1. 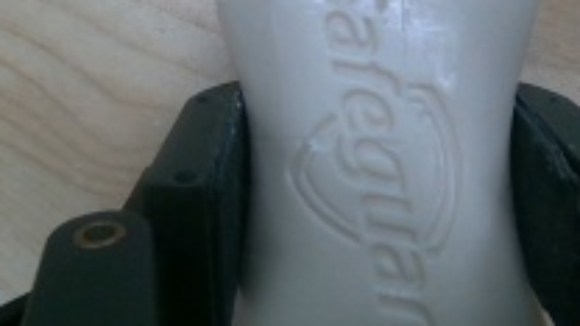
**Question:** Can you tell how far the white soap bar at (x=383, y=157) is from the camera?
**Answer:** The estimated depth of the white soap bar at (x=383, y=157) from the camera is 8.0 cm.

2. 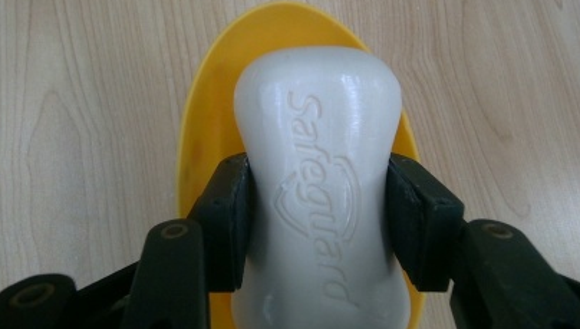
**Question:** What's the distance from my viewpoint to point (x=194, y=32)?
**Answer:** From where the picture was taken, point (x=194, y=32) is about 15.5 cm away.

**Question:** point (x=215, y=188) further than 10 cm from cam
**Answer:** no

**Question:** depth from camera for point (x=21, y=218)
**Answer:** The camera sees point (x=21, y=218) at a depth of 13.3 cm.

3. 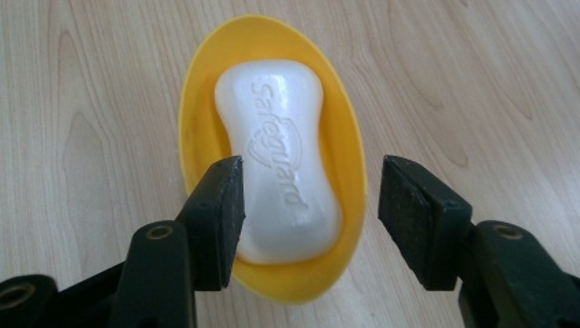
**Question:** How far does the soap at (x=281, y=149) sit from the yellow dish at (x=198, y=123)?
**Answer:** distance from the yellow dish at (x=198, y=123) to the soap at (x=281, y=149) is roughly 4.5 cm

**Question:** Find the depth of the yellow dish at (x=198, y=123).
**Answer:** In camera coordinates, the yellow dish at (x=198, y=123) has a depth of 14.0 cm.

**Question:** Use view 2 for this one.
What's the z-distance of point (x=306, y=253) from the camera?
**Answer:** In camera coordinates, point (x=306, y=253) has a depth of 8.0 cm.

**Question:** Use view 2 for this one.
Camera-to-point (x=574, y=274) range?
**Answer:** From where the picture was taken, point (x=574, y=274) is about 16.2 cm away.

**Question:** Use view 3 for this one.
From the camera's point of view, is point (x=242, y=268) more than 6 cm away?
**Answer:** yes

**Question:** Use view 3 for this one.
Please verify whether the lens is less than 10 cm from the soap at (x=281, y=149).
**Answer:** no

